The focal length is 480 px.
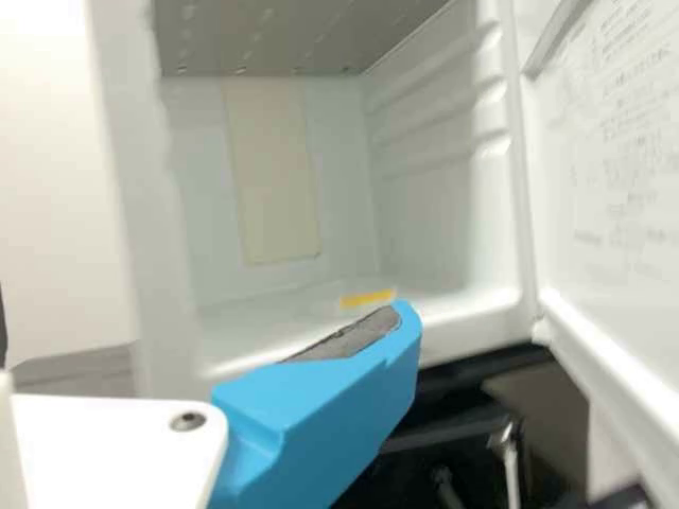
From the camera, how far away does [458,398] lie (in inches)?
15.57

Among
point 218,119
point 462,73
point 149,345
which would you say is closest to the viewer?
point 149,345

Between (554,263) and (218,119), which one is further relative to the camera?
(218,119)

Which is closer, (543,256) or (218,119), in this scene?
(543,256)

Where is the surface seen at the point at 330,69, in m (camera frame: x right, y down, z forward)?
(-0.010, -0.214, 0.556)

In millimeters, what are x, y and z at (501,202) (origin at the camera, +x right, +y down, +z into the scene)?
(137, -44, 407)

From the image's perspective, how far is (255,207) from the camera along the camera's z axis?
568 mm

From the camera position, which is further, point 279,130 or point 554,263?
point 279,130

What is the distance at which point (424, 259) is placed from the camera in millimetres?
523

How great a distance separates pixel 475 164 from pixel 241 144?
27.5cm

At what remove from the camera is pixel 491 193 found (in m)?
0.415

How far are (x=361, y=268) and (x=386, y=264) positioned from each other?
3.2cm

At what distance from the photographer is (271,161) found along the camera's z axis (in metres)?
0.568

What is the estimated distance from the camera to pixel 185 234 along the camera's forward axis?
555mm

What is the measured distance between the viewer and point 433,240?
504 millimetres

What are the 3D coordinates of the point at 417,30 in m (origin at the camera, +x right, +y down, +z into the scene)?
(0.077, -0.221, 0.475)

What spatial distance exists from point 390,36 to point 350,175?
0.165m

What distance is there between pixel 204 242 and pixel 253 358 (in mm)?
262

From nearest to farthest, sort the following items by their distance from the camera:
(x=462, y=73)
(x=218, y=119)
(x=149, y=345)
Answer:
(x=149, y=345) < (x=462, y=73) < (x=218, y=119)

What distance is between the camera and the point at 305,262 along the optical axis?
0.586 meters

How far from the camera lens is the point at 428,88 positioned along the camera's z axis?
47.5 cm

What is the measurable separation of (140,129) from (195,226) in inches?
10.66

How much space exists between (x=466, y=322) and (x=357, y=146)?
0.289 meters
